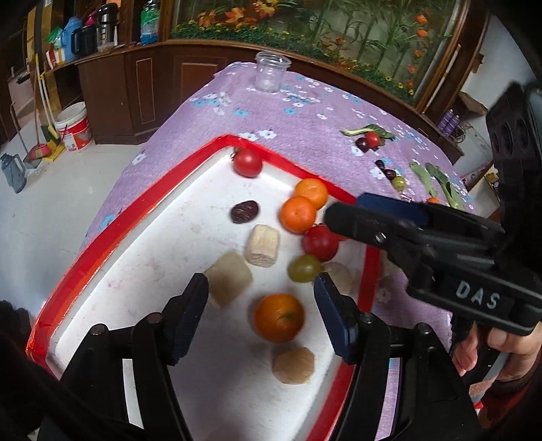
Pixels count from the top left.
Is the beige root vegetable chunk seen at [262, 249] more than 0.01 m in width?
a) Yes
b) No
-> a) Yes
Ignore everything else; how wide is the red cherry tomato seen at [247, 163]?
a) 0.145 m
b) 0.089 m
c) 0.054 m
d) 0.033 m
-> d) 0.033 m
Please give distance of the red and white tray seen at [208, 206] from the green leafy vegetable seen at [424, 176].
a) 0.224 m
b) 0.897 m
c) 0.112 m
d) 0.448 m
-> d) 0.448 m
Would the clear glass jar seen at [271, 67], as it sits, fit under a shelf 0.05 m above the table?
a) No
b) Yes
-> a) No
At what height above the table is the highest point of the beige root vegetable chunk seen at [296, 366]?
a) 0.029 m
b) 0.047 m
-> a) 0.029 m
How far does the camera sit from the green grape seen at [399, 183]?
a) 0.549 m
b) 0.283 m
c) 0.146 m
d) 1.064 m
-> b) 0.283 m
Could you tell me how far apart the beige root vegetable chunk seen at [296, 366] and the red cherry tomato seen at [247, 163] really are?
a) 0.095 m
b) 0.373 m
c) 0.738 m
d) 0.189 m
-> d) 0.189 m
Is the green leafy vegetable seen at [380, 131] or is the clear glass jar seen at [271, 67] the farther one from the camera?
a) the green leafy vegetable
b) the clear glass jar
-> a) the green leafy vegetable
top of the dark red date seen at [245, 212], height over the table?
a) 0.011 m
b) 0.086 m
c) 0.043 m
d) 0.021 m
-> d) 0.021 m
